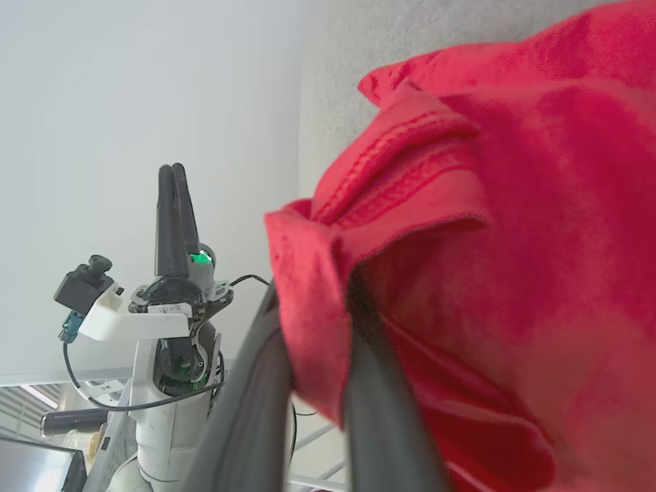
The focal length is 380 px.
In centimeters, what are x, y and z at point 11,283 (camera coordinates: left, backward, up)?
(62.9, -69.9, -7.4)

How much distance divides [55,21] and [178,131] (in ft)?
0.925

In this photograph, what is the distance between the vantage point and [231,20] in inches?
28.34

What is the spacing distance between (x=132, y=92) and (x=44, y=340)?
53.7 cm

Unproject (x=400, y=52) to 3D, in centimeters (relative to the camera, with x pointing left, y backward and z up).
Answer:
(-5.2, -26.6, 14.0)

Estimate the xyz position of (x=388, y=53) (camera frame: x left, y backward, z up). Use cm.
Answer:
(-4.6, -27.8, 14.6)

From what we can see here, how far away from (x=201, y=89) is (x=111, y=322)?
0.600 meters

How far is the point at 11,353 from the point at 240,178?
1.972 feet

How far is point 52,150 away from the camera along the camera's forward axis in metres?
0.671

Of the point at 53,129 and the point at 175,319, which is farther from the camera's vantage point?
the point at 53,129

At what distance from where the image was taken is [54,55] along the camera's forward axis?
64.2 centimetres

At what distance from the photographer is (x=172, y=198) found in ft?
0.945

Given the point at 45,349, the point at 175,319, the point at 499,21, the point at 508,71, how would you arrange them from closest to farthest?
the point at 508,71
the point at 499,21
the point at 175,319
the point at 45,349

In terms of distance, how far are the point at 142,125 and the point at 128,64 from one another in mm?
115

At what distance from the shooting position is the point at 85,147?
2.252 ft

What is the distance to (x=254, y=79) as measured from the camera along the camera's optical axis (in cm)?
75.1

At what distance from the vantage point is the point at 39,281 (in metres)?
0.712

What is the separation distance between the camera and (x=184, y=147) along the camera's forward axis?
731 mm

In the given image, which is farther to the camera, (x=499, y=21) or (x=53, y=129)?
(x=53, y=129)

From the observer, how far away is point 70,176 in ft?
2.259

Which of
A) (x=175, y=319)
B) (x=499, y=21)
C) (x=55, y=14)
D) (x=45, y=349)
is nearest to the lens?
(x=499, y=21)

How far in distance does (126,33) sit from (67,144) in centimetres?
24.0

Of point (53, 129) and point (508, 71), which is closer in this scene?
point (508, 71)
